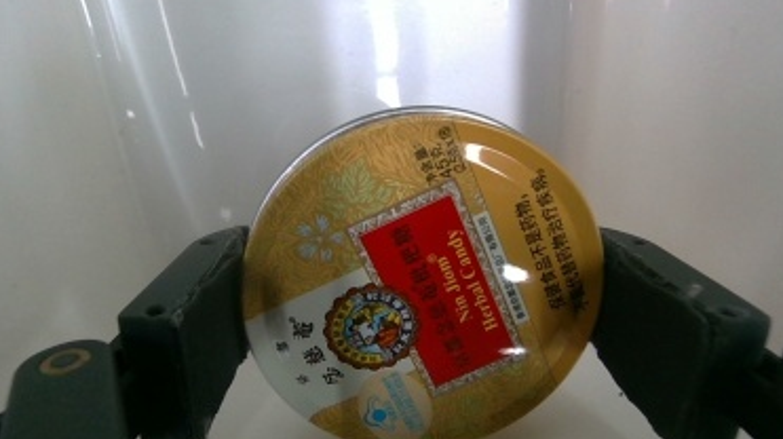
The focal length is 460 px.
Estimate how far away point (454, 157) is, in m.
0.069
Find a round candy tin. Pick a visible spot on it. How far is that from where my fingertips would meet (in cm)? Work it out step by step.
Where the fingertips would meet: pixel (415, 265), depth ≈ 11.2 cm
Round candy tin: pixel (425, 254), depth ≈ 7.2 cm
Forward = object depth - fingertip depth = 7.2 - 11.2 = -4.0 cm
Right of the fingertips ≈ -0.2 cm
Down from the fingertips ≈ -0.5 cm
Total distance = sqrt(forward^2 + right^2 + down^2) = sqrt((-4.0)^2 + (-0.2)^2 + (-0.5)^2) = 4.0 cm
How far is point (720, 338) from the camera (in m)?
0.061
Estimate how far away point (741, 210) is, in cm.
20.3
